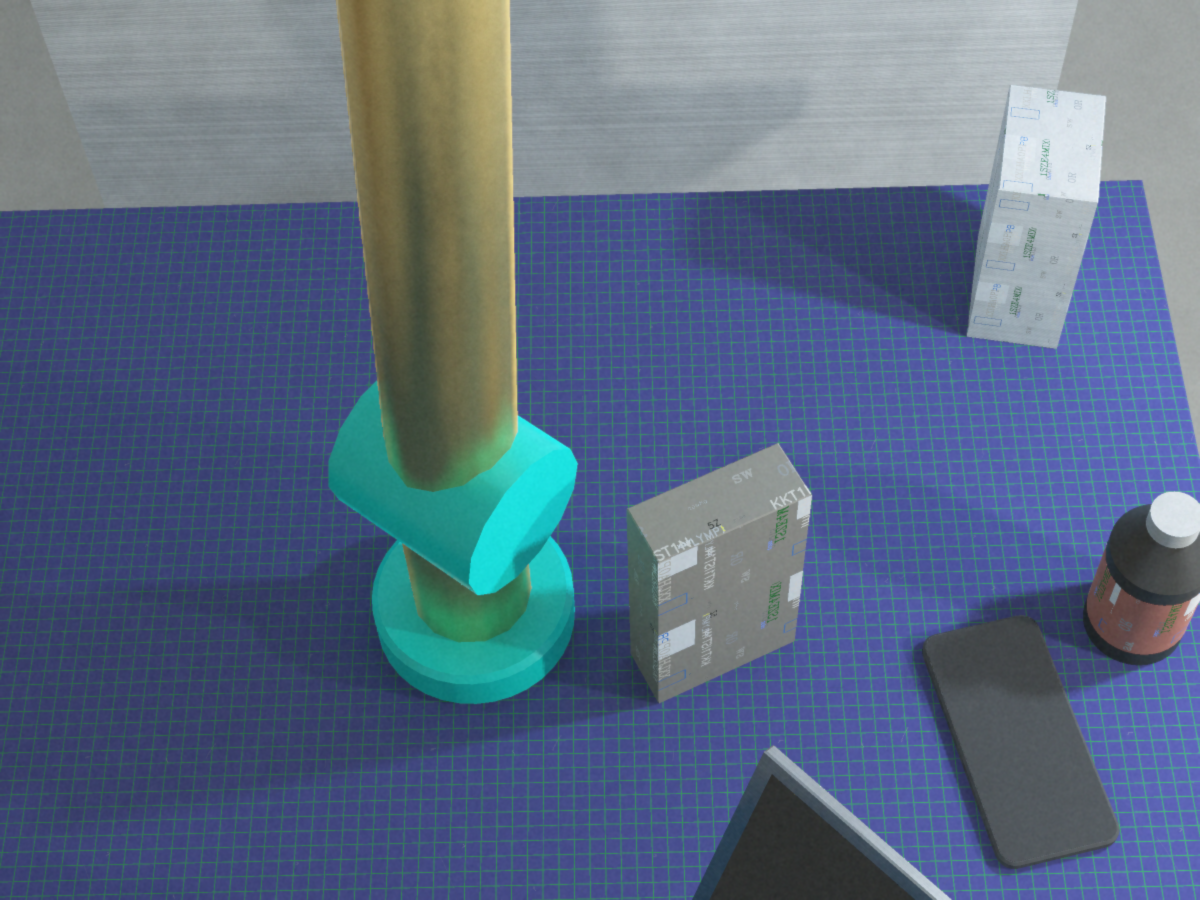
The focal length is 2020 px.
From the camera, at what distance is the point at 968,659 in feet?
4.073

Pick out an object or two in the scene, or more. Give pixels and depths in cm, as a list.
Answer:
- bottle (1146, 581): 117.0 cm

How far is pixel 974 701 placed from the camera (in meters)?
1.226

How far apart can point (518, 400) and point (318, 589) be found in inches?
7.49

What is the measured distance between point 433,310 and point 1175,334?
59.97 inches

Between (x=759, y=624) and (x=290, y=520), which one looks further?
(x=290, y=520)

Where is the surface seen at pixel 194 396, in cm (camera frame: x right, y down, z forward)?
(-27.6, -3.6, 137.3)

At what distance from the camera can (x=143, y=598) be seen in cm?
128.9

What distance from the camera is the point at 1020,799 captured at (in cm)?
119.1

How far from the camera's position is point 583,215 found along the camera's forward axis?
1.450 m

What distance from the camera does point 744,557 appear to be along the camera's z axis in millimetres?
1135

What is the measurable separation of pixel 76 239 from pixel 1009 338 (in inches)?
26.11

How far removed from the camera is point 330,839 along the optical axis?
1.198 m

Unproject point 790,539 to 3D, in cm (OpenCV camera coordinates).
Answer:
(10.8, 5.1, 114.4)

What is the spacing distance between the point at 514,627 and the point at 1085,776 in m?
0.352

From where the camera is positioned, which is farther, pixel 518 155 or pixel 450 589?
pixel 518 155

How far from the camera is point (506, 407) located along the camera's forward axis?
1055 mm

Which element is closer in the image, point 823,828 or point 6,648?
point 823,828
